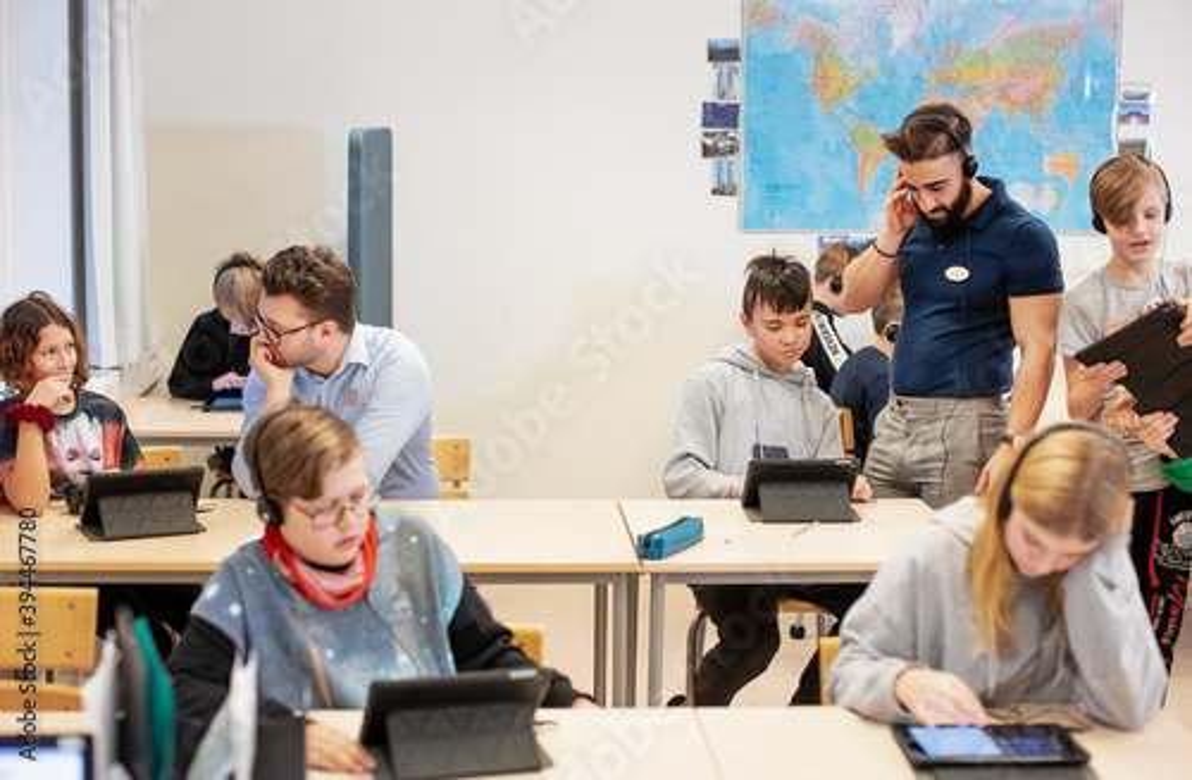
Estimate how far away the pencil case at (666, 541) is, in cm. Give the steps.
Opposite edges: (637, 553), (703, 524)
Real span: about 15.9 cm
Apparent span = sqrt((703 - 637)^2 + (553 - 524)^2) = 72 px
Focal length: about 1240 px
Depth = focal length * real span / apparent span = 1240 * 15.9 / 72 = 273.8 cm
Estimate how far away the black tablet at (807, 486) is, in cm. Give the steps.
Opposite edges: (742, 489), (854, 489)
Real span: about 27.5 cm
Apparent span = 854 - 742 = 112 px
Depth = focal length * real span / apparent span = 1240 * 27.5 / 112 = 304.5 cm
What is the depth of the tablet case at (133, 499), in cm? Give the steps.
Opposite edges: (81, 510), (198, 502)
Real span: about 27.1 cm
Apparent span = sqrt((198 - 81)^2 + (510 - 502)^2) = 117 px
Depth = focal length * real span / apparent span = 1240 * 27.1 / 117 = 287.2 cm
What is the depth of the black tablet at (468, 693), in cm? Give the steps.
Opposite edges: (363, 717), (554, 674)
Real span: about 25.7 cm
Apparent span = sqrt((554 - 363)^2 + (717 - 674)^2) = 196 px
Depth = focal length * real span / apparent span = 1240 * 25.7 / 196 = 162.6 cm
